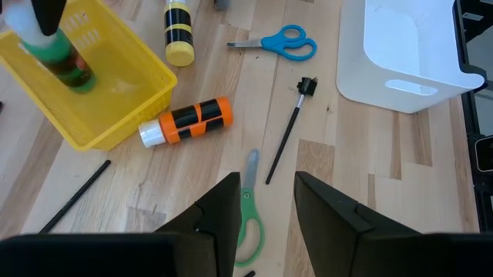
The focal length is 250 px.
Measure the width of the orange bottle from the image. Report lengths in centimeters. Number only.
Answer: 3.0
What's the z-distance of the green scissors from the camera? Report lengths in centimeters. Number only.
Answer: 27.0
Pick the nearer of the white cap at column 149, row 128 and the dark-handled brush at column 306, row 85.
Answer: white cap
